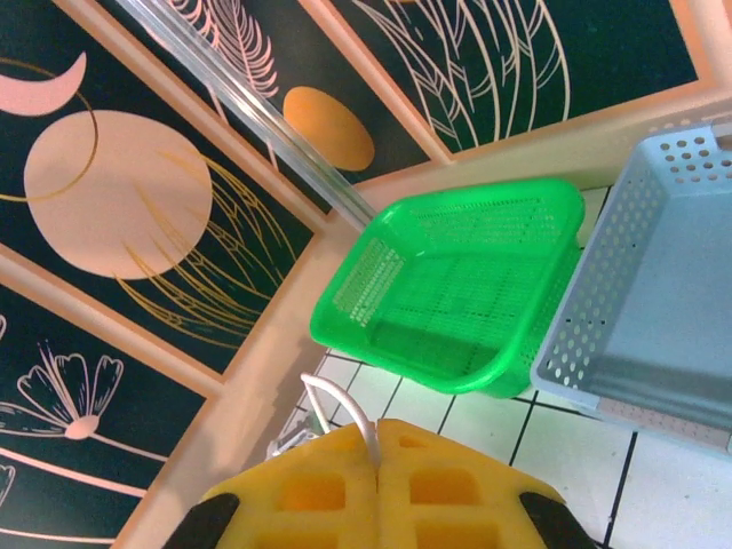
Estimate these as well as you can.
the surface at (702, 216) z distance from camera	17.7 inches.
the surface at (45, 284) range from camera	24.2 inches.
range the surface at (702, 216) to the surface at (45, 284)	31.5 inches.
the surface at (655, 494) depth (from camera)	13.5 inches.
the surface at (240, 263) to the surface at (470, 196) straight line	16.1 inches.
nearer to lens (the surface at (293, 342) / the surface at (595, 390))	The surface at (595, 390).
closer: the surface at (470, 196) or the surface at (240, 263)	The surface at (470, 196).
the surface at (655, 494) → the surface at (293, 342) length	24.0 inches.
